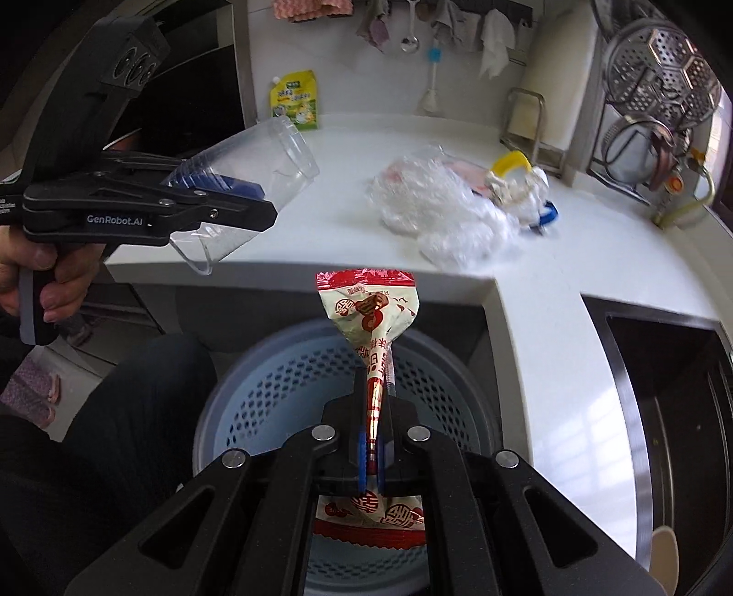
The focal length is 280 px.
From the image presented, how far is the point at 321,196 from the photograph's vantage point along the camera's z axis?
325mm

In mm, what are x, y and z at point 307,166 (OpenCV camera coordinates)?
(-34, -81, 138)

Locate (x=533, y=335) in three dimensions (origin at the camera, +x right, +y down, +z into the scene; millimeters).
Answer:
(124, 17, 185)

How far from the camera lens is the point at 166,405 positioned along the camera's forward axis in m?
0.282

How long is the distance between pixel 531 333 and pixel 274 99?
777mm

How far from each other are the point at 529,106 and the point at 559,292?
1.613 ft

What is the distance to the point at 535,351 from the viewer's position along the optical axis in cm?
17.6

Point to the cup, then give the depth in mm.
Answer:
(247,183), 130 mm

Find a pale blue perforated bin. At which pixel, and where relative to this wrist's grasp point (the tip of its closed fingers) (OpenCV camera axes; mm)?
(274,380), offset (-105, 38, 164)

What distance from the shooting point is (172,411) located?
287 mm

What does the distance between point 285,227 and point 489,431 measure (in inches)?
10.85

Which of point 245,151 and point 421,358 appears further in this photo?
point 421,358

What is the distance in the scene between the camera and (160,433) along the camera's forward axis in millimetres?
261

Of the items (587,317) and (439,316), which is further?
(439,316)

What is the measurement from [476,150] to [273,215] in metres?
0.549

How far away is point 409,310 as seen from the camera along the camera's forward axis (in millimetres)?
123

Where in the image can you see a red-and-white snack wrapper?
(371,316)

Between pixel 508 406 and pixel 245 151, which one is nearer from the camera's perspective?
pixel 245 151

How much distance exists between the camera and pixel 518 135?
19.69 inches

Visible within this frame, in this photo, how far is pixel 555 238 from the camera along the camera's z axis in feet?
0.913
